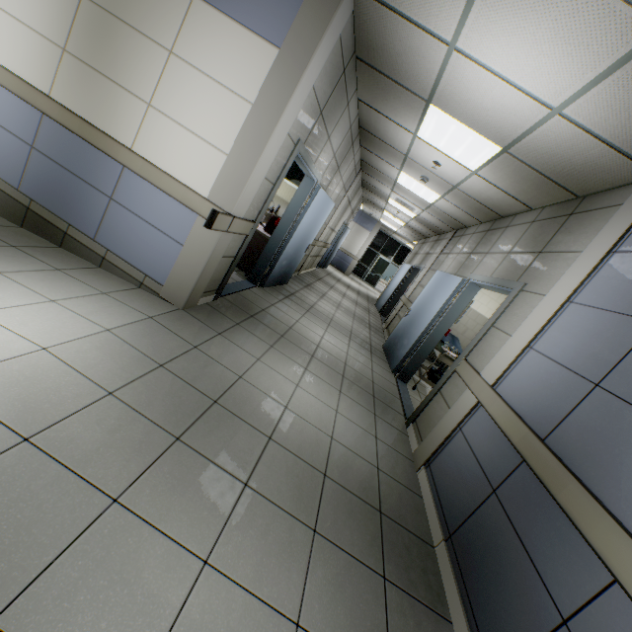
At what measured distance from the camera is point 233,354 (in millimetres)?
3195

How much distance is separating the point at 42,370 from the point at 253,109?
8.70 ft

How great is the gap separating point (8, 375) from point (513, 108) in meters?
4.20

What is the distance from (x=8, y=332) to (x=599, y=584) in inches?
133

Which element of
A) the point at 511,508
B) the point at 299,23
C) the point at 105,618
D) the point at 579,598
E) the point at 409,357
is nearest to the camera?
the point at 105,618

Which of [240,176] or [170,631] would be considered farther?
[240,176]

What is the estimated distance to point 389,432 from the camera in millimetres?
3645

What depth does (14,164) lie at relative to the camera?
3.39 metres

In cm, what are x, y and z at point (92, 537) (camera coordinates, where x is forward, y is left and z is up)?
(129, 91, -90)

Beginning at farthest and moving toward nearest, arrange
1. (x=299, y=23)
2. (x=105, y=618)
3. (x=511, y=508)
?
1. (x=299, y=23)
2. (x=511, y=508)
3. (x=105, y=618)

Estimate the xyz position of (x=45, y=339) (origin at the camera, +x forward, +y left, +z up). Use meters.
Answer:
(2.04, 1.74, -0.15)

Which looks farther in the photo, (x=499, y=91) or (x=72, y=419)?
(x=499, y=91)

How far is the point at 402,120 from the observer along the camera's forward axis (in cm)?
436

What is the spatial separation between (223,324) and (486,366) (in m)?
2.85

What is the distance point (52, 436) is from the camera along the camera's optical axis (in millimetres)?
1537

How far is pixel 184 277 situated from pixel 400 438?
9.83ft

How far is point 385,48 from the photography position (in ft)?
10.3

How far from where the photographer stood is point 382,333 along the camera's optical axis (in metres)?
8.70

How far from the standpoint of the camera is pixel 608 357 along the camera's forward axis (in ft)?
6.63

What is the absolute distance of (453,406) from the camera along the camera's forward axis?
3281mm

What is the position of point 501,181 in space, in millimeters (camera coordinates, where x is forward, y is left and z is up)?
(4262, -2497, 1818)

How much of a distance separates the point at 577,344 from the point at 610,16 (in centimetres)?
196
